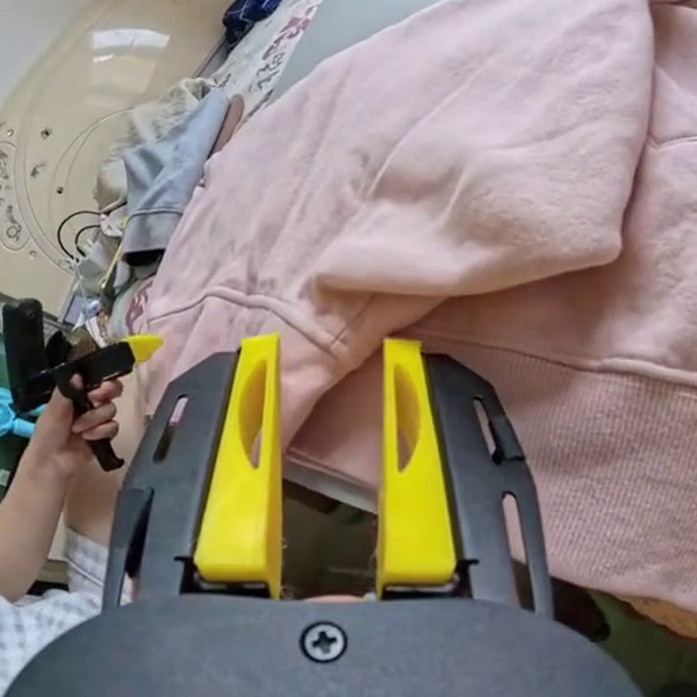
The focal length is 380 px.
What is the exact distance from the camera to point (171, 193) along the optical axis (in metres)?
0.851

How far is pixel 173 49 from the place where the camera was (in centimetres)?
180.6

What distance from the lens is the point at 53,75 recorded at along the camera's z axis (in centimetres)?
143.3

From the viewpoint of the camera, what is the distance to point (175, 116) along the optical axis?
1319 mm

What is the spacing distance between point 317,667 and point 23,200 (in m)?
2.296

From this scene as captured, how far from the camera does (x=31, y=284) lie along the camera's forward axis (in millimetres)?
1510

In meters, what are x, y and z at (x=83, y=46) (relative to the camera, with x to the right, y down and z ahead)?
(-1.530, -1.787, 1.502)

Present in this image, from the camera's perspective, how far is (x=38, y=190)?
1.479 metres

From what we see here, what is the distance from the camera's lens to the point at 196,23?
185.8 cm

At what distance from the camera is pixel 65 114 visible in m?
1.509

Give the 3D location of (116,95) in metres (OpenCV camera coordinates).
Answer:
(-1.296, -1.439, 1.655)

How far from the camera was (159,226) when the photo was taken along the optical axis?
850 millimetres

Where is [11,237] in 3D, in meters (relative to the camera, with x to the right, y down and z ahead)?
(-1.679, -0.565, 1.423)
